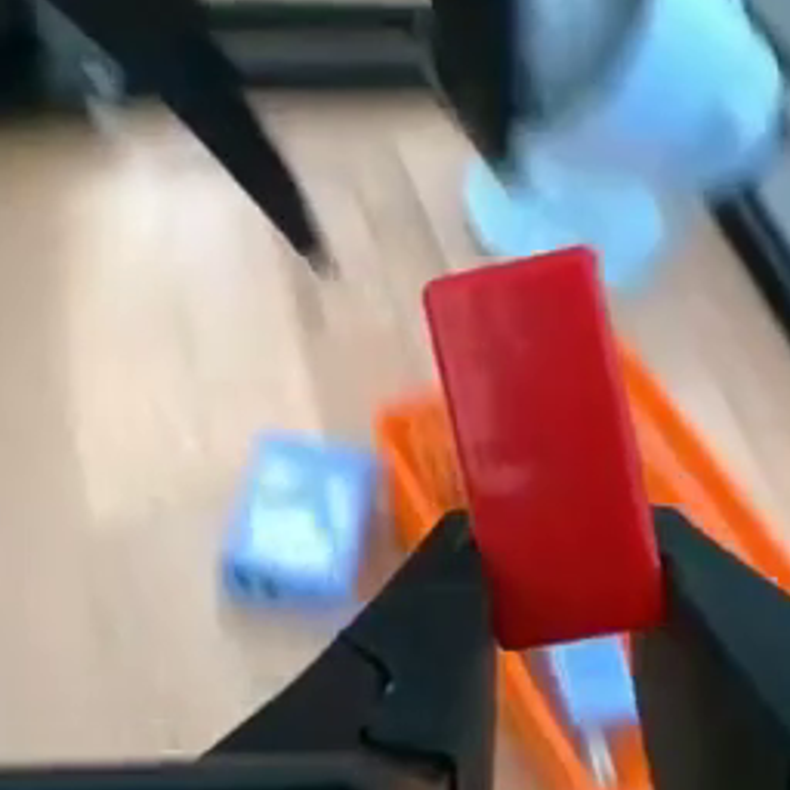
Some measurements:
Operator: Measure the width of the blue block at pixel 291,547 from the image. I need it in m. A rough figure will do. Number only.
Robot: 0.04
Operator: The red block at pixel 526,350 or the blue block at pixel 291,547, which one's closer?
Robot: red block
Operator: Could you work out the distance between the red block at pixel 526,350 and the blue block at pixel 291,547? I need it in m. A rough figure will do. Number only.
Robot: 0.27
